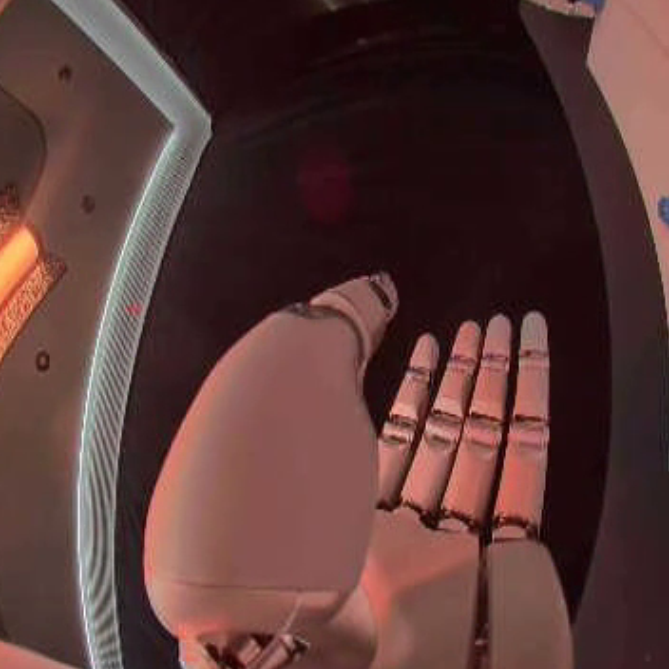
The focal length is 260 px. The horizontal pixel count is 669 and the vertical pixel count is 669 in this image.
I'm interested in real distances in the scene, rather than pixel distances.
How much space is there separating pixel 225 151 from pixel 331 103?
62.8 centimetres

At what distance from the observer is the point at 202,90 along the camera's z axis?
125.7 cm

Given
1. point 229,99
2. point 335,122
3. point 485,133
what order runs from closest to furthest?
point 485,133 < point 335,122 < point 229,99

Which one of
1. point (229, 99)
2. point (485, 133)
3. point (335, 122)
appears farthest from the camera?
point (229, 99)

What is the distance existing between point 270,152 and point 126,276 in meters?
0.847

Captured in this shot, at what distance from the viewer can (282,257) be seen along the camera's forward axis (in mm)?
848

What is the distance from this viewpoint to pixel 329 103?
1.027m

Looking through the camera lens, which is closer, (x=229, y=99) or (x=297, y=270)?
(x=297, y=270)

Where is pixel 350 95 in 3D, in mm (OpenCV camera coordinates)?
(66, -872, 995)

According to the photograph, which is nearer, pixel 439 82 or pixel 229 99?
pixel 439 82

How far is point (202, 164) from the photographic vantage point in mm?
1302

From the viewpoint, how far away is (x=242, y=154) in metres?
1.153

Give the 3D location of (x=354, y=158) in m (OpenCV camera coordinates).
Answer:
(0.070, -0.517, 0.868)

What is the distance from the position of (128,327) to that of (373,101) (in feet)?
4.512

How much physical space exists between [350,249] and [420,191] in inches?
10.58

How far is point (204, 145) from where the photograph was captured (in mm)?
1353

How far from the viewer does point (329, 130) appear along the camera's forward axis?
96.7 centimetres

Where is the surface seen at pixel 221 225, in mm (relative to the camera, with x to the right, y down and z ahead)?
(-490, -385, 1033)

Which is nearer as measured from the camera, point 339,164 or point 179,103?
point 339,164

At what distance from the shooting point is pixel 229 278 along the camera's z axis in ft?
3.003

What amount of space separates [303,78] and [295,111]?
27.7 cm

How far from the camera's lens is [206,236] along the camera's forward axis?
105.3 centimetres

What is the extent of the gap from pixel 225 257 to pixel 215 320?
0.708 feet
